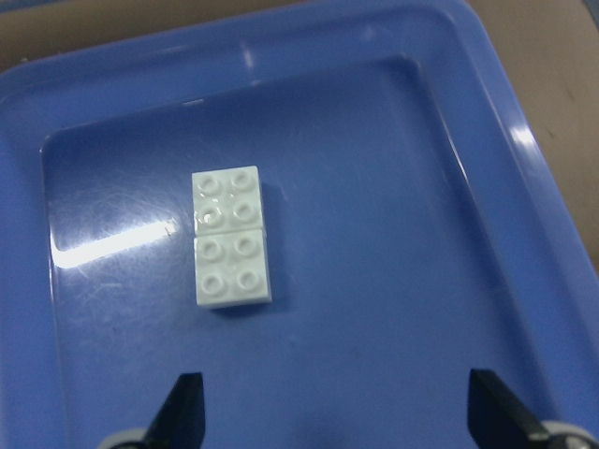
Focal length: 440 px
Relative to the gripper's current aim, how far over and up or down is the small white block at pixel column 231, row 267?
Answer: 0.044 m left, 0.034 m up
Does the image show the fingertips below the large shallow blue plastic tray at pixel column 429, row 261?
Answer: yes
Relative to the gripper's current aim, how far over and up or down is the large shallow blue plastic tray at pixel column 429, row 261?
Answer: 0.051 m right, 0.033 m up
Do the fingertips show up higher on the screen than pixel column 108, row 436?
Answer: yes
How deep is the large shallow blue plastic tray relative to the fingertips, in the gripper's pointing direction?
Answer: 0.060 m
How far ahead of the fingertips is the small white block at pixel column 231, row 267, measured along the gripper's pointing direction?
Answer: 0.041 m
